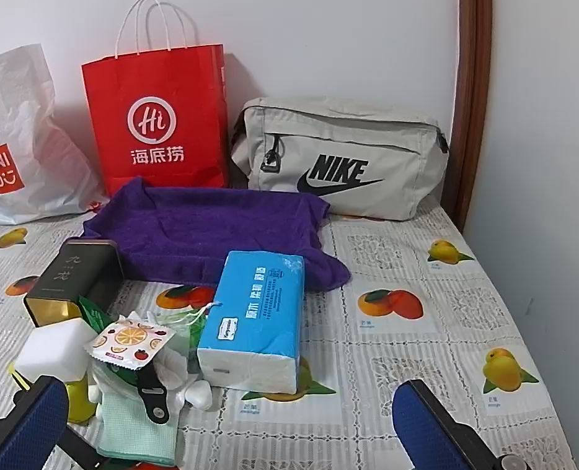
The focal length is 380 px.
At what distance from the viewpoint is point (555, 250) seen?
513mm

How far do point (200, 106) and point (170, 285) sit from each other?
0.307 m

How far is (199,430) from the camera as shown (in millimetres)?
296

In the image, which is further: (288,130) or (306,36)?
(306,36)

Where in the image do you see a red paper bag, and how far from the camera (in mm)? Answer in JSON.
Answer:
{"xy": [158, 122], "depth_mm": 599}

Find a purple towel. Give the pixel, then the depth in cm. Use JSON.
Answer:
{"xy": [211, 226], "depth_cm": 58.9}

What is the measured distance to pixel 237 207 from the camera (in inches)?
24.96

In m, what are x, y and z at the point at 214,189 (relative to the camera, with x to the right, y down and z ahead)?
(-0.125, -0.077, 0.635)

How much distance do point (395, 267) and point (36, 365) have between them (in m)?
0.457

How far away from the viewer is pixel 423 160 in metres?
0.618

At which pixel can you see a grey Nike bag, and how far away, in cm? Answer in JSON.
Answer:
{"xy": [338, 156], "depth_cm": 60.7}

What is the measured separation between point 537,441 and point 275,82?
2.307ft

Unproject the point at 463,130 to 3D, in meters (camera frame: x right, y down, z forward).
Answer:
(0.376, -0.226, 0.738)

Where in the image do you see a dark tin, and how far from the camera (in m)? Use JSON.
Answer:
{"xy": [77, 283], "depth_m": 0.367}

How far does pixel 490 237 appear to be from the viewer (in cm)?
71.6

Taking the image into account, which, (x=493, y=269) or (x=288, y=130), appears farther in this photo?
(x=493, y=269)

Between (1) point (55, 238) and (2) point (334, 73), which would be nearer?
(1) point (55, 238)

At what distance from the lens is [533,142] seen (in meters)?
0.557

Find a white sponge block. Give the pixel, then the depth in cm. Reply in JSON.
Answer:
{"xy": [51, 347], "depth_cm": 26.8}

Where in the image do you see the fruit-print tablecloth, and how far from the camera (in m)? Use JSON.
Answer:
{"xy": [346, 467], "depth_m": 0.271}

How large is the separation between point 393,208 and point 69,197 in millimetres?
569

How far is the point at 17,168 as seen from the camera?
0.517 meters

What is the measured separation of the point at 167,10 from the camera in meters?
0.605
